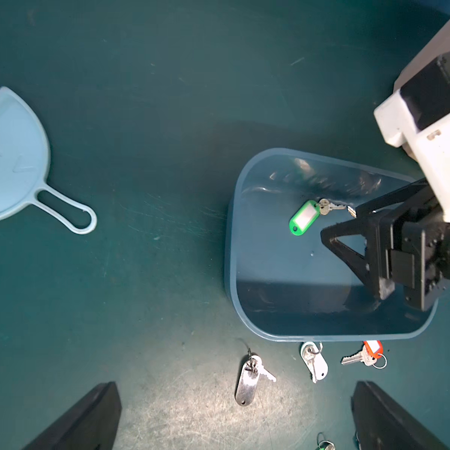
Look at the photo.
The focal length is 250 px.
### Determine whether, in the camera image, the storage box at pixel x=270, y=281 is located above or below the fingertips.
above

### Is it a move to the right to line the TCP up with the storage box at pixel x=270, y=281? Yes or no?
yes

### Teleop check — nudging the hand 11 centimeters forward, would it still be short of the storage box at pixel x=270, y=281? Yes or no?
yes

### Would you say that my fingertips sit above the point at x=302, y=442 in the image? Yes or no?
yes

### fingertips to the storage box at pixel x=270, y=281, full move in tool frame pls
3.8 centimeters right / 8.1 centimeters down / 17.3 centimeters forward

